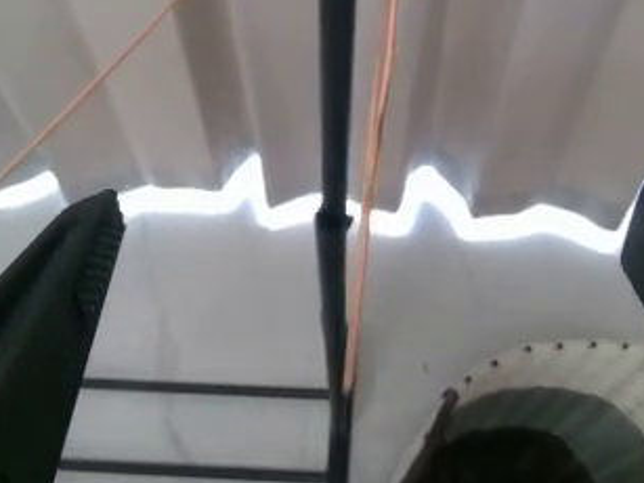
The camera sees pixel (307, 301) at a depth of 4.2 ft.
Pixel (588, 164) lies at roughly 3.9 ft from the camera.
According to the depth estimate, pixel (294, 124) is 3.6 ft from the camera.
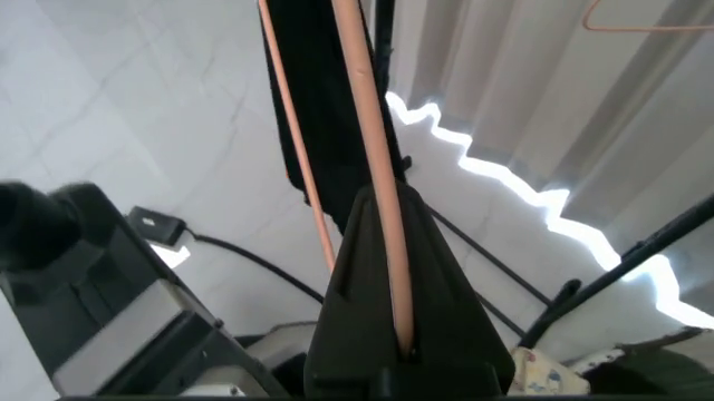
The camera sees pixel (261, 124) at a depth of 5.1 ft.
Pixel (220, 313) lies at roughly 3.6 ft from the camera.
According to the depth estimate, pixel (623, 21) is 2.7 ft from the camera.
